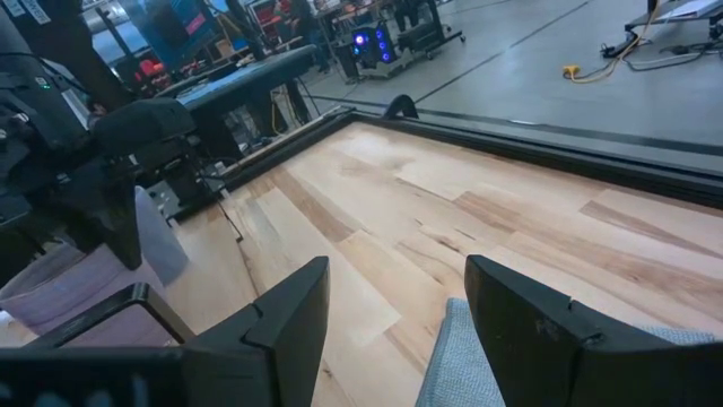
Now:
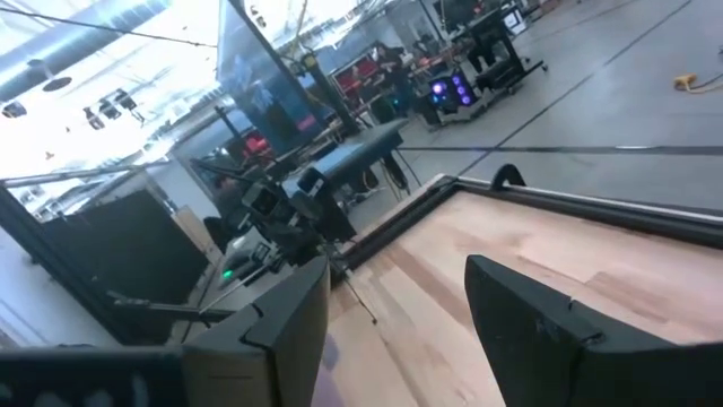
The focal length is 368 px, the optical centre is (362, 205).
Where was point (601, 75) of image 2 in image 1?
[508, 54]
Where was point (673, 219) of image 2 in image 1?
[537, 146]
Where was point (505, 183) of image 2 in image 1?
[399, 113]
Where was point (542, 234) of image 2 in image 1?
[423, 159]
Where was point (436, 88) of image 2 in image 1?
[358, 39]
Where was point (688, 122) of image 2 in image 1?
[568, 107]
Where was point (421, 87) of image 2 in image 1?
[344, 37]
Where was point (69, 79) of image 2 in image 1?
out of view
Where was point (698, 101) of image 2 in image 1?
[578, 90]
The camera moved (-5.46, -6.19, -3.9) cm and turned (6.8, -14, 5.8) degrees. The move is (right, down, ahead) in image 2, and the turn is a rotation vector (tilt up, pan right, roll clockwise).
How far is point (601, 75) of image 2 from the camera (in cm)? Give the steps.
Same point in image 1: (508, 54)
Lens distortion: small
Without the rotation = (508, 54) rotated by (-6.8, 14, -5.8) degrees = (599, 67)
Disparity in y = 67 - 75 = -8 px, too small to triangulate
Depth by eye ≈ 361.9 cm
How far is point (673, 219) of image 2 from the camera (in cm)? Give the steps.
Same point in image 1: (537, 146)
Lens distortion: small
Without the rotation = (537, 146) rotated by (-6.8, 14, -5.8) degrees = (654, 159)
Disparity in y = 159 - 219 = -60 px
Pixels from centre = 159 - 205 = -46 px
Depth = (focal length × move down - pixels from centre × move ahead) / disparity = (368 × (-6.19) - (-46) × (-3.9)) / (-60) = (-2277.92 - 179.4) / (-60) = -2457.32 / (-60) = 41.0 cm
